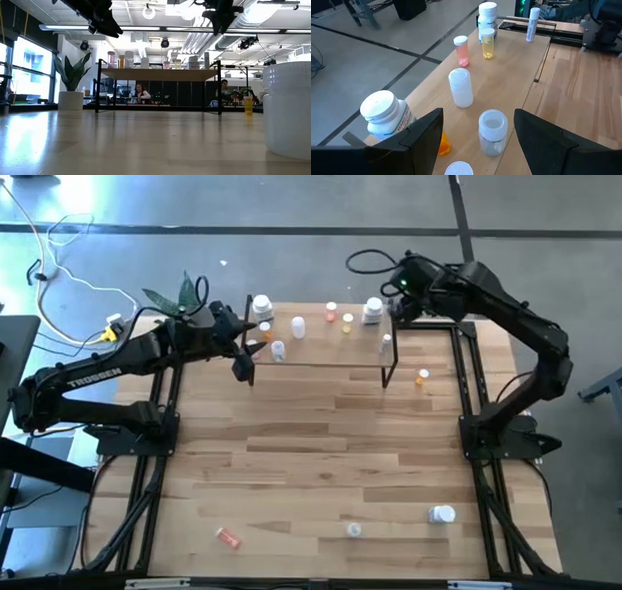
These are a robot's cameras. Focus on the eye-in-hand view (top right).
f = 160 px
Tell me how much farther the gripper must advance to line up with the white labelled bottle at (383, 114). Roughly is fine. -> 6 centimetres
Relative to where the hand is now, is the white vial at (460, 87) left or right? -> Left
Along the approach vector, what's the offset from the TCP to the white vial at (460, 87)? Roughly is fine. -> 12 centimetres
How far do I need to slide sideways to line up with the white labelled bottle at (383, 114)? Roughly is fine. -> Left 10 centimetres
